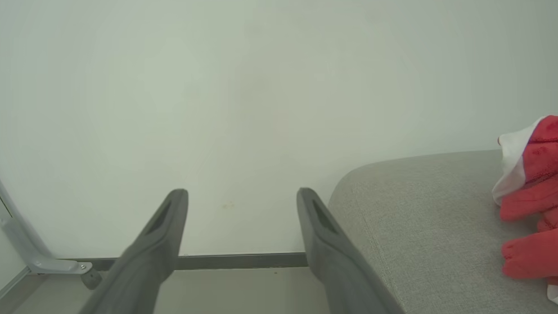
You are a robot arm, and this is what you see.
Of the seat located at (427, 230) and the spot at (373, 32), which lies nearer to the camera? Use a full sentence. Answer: Between the seat located at (427, 230) and the spot at (373, 32), the one more in the foreground is the seat located at (427, 230).
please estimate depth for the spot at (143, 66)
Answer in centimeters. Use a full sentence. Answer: Seen from the camera, the spot at (143, 66) lies at a depth of 55.1 centimetres.
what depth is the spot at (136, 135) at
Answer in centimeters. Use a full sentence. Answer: The distance from the camera to the spot at (136, 135) is 60.9 centimetres.
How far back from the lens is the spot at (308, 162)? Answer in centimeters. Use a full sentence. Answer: Looking through the camera, the spot at (308, 162) is about 61.6 centimetres away.
